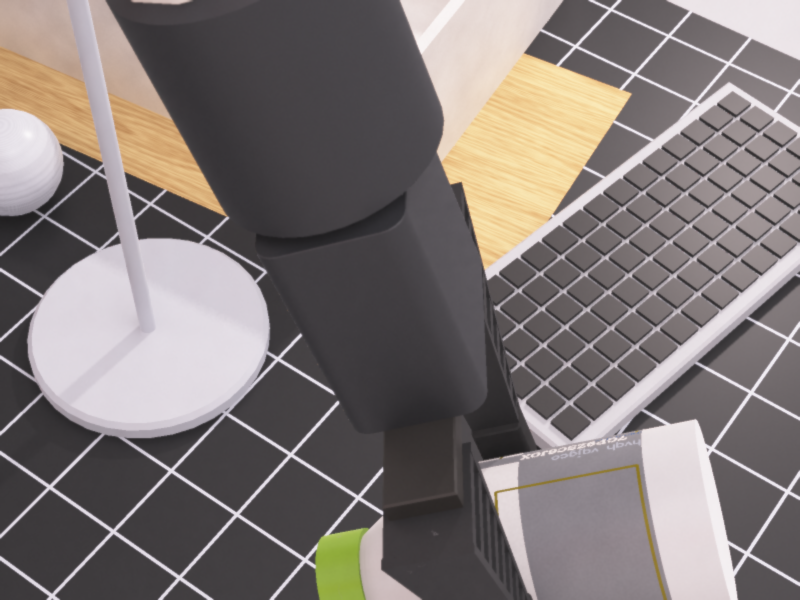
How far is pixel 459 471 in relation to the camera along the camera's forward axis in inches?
13.52

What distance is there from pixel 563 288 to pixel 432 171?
1.872ft

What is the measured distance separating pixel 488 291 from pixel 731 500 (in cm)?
45.1

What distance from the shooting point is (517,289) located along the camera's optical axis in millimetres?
910

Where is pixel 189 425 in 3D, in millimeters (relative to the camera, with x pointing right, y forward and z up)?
(-120, 859, -71)

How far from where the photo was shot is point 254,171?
29.9 cm

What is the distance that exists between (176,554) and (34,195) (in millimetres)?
255

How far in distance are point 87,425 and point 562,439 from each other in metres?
0.27

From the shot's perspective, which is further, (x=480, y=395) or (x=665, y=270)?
(x=665, y=270)

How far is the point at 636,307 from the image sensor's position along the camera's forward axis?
0.90m

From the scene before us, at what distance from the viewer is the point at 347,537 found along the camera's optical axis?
0.44 m

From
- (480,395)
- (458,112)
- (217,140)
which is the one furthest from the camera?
(458,112)

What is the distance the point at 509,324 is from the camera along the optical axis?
2.921ft

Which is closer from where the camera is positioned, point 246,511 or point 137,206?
point 246,511

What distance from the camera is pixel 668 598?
40.5cm

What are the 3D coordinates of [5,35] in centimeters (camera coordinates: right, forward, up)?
(-27.4, 104.8, 18.4)

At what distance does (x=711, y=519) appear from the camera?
1.310 ft
